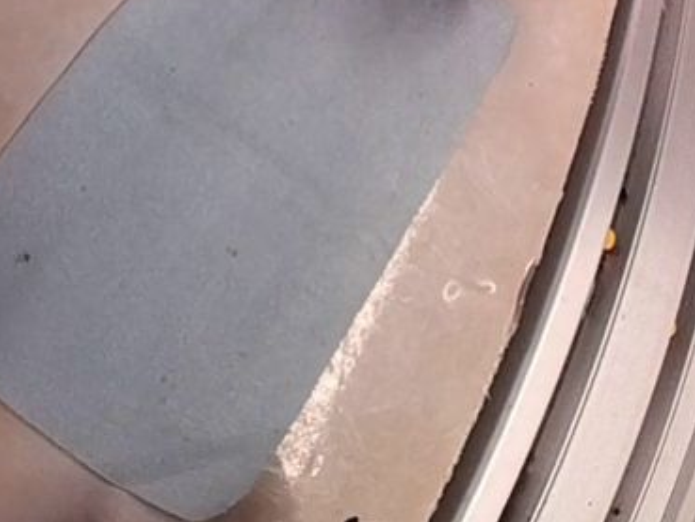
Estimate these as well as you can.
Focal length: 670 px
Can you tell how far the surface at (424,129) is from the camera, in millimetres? 142
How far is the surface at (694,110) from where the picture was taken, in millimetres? 171
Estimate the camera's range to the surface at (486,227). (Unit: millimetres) 144
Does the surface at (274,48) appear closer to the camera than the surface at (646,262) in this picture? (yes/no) yes
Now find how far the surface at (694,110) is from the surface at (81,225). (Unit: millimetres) 163
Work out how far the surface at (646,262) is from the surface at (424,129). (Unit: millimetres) 68
